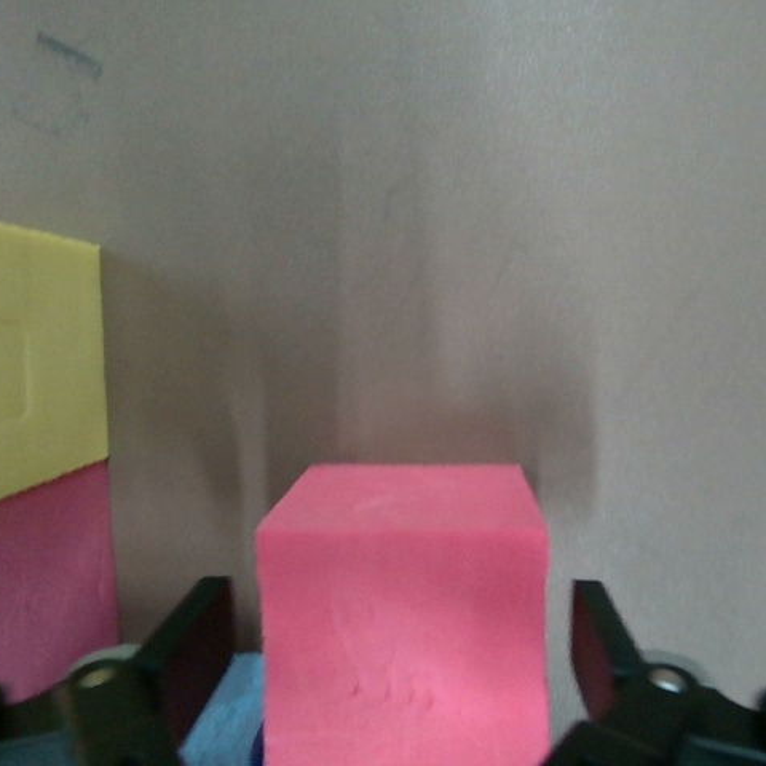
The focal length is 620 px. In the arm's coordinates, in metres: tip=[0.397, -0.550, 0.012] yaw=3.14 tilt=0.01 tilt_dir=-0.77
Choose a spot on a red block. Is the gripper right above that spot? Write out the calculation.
Red block: pixel (401, 573)
Where the gripper would land: (401, 623)
Gap right in the picture ≈ 0.003 m
Gap up in the picture ≈ 0.030 m
Picture right, in the arm's axes = (cos(yaw), sin(yaw)) = (cos(3.14), sin(3.14)) = (-1.000, 0.002)
Picture up, in the arm's axes = (-sin(yaw), cos(yaw)) = (-0.002, -1.000)
Move = gap right × picture right + gap up × picture up = 0.003 × (-1.000, 0.002) + 0.030 × (-0.002, -1.000) = (-0.003, -0.030) m
Goal = tip + move = (0.397, -0.550) + (-0.003, -0.030) = (0.394, -0.580) m
Distance to move = √((-0.003)² + (-0.030)²) = 0.030 m
Lined up (within 0.02 m)? 0.030 ≥ 0.02, so no
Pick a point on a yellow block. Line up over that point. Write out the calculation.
Yellow block: pixel (15, 383)
Where the gripper would land: (401, 623)
Gap right in the picture ≈ -0.087 m
Gap up in the picture ≈ 0.068 m
Picture right, in the arm's axes = (cos(yaw), sin(yaw)) = (cos(3.14), sin(3.14)) = (-1.000, 0.002)
Picture up, in the arm's axes = (-sin(yaw), cos(yaw)) = (-0.002, -1.000)
Move = gap right × picture right + gap up × picture up = -0.087 × (-1.000, 0.002) + 0.068 × (-0.002, -1.000) = (0.087, -0.068) m
Goal = tip + move = (0.397, -0.550) + (0.087, -0.068) = (0.484, -0.618) m
Distance to move = √(0.087² + (-0.068)²) = 0.110 m
Lined up to begin with (within 0.02 m)? 0.110 ≥ 0.02, so no
